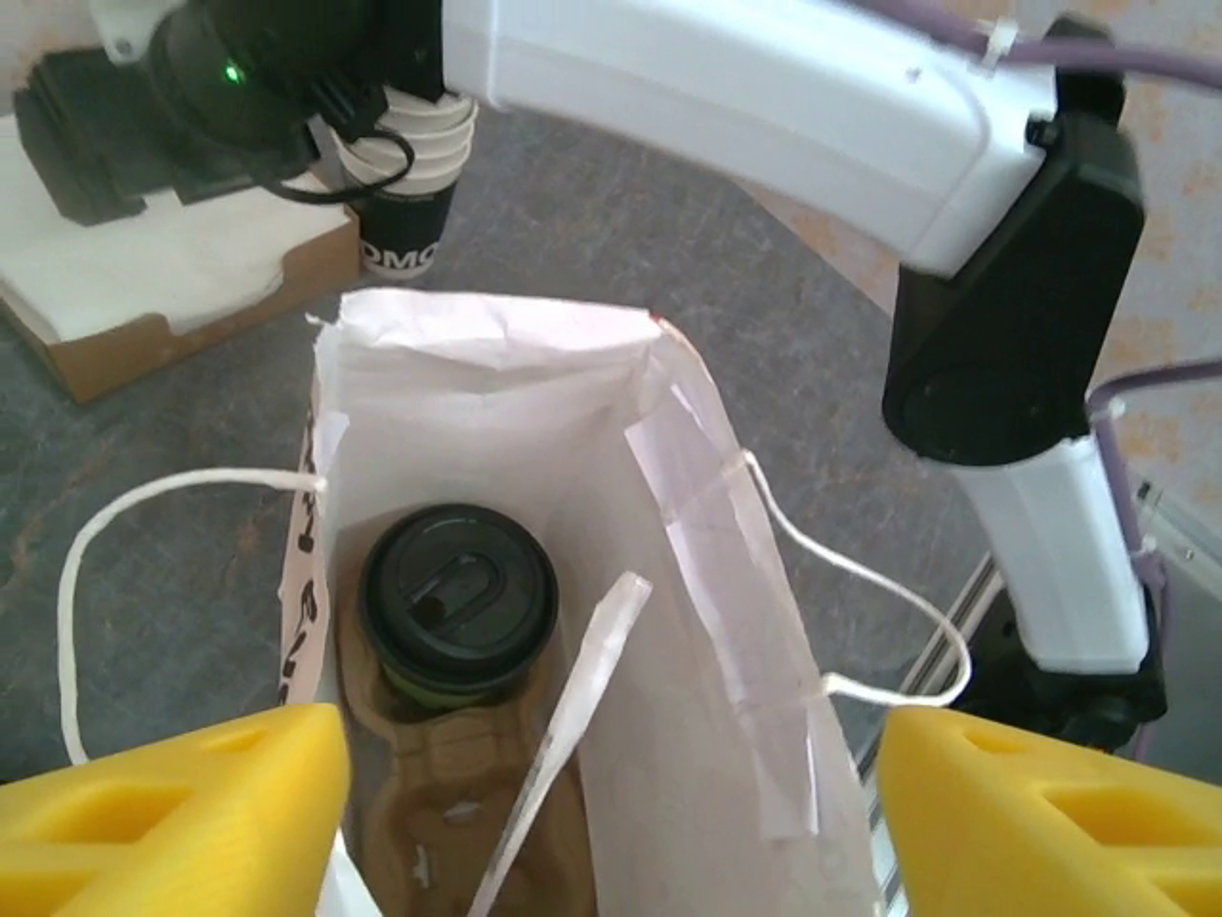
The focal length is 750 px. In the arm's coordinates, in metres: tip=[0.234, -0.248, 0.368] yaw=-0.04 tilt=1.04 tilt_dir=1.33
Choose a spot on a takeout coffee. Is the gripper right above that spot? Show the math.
Takeout coffee: at (459, 597)
Going straight down, the gripper lands at: (406, 873)
Gap right in the image ≈ 0.001 m
Gap up in the image ≈ 0.102 m
Image right, in the arm's axes = (cos(yaw), sin(yaw)) = (cos(-0.04), sin(-0.04)) = (0.999, -0.040)
Image up, in the arm's axes = (-sin(yaw), cos(yaw)) = (0.040, 0.999)
Move = gap right * image right + gap up * image up = 0.001 * (0.999, -0.040) + 0.102 * (0.040, 0.999) = (0.005, 0.102) m
New position = tip + move = (0.234, -0.248) + (0.005, 0.102) = (0.239, -0.146) m
Distance to move = sqrt(0.005^2 + 0.102^2) = 0.102 m
Lined up (within 0.02 m)? 0.102 >= 0.02, so no
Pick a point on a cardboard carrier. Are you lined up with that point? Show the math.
Cardboard carrier: at (443, 812)
Going straight down, the gripper lands at: (406, 873)
Gap right in the image ≈ 0.016 m
Gap up in the image ≈ 0.028 m
Image right, in the arm's axes = (cos(yaw), sin(yaw)) = (cos(-0.04), sin(-0.04)) = (0.999, -0.040)
Image up, in the arm's axes = (-sin(yaw), cos(yaw)) = (0.040, 0.999)
Move = gap right * image right + gap up * image up = 0.016 * (0.999, -0.040) + 0.028 * (0.040, 0.999) = (0.017, 0.027) m
New position = tip + move = (0.234, -0.248) + (0.017, 0.027) = (0.251, -0.221) m
Distance to move = sqrt(0.017^2 + 0.027^2) = 0.032 m
Lined up (within 0.02 m)? 0.032 >= 0.02, so no
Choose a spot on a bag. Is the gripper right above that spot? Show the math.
Bag: at (764, 633)
Going straight down, the gripper lands at: (406, 873)
Gap right in the image ≈ 0.086 m
Gap up in the image ≈ 0.056 m
Image right, in the arm's axes = (cos(yaw), sin(yaw)) = (cos(-0.04), sin(-0.04)) = (0.999, -0.040)
Image up, in the arm's axes = (-sin(yaw), cos(yaw)) = (0.040, 0.999)
Move = gap right * image right + gap up * image up = 0.086 * (0.999, -0.040) + 0.056 * (0.040, 0.999) = (0.088, 0.053) m
New position = tip + move = (0.234, -0.248) + (0.088, 0.053) = (0.322, -0.195) m
Distance to move = sqrt(0.088^2 + 0.053^2) = 0.103 m
Lined up (within 0.02 m)? 0.103 >= 0.02, so no
